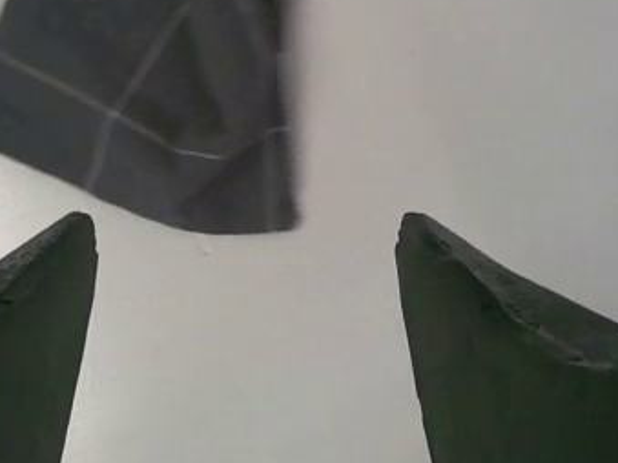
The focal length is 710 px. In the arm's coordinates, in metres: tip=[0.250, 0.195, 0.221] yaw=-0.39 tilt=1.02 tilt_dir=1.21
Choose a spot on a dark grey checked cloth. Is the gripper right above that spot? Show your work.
Dark grey checked cloth: pixel (128, 79)
Where the gripper would land: (268, 235)
Gap right in the image ≈ -0.069 m
Gap up in the image ≈ 0.078 m
Image right, in the arm's axes = (cos(yaw), sin(yaw)) = (cos(-0.39), sin(-0.39)) = (0.925, -0.380)
Image up, in the arm's axes = (-sin(yaw), cos(yaw)) = (0.380, 0.925)
Move = gap right × image right + gap up × image up = -0.069 × (0.925, -0.380) + 0.078 × (0.380, 0.925) = (-0.034, 0.098) m
Goal = tip + move = (0.250, 0.195) + (-0.034, 0.098) = (0.216, 0.293) m
Distance to move = √((-0.034)² + 0.098²) = 0.104 m
Lined up (within 0.02 m)? 0.104 ≥ 0.02, so no
